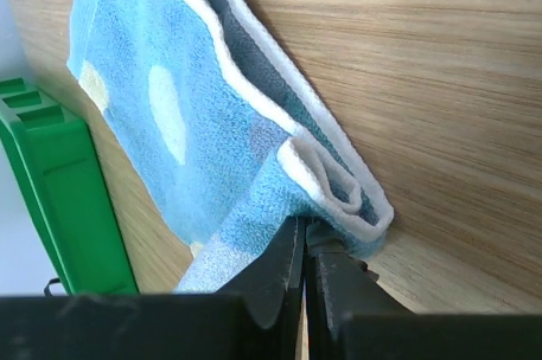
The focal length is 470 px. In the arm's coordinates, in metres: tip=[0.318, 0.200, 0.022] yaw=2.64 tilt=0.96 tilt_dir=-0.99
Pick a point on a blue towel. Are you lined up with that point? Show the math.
Blue towel: pixel (235, 147)
Spot straight below the gripper: (336, 216)
Offset right in the picture ≈ -0.040 m
Offset up in the picture ≈ 0.016 m
Picture right, in the arm's axes = (cos(yaw), sin(yaw)) = (cos(2.64), sin(2.64)) = (-0.877, 0.481)
Picture up, in the arm's axes = (-sin(yaw), cos(yaw)) = (-0.481, -0.877)
Move = offset right * picture right + offset up * picture up = -0.040 * (-0.877, 0.481) + 0.016 * (-0.481, -0.877) = (0.027, -0.033) m
Goal = tip + move = (0.318, 0.200) + (0.027, -0.033) = (0.345, 0.167) m
Distance to move = sqrt(0.027^2 + (-0.033)^2) = 0.043 m
Lined up (within 0.02 m)? 0.043 >= 0.02, so no
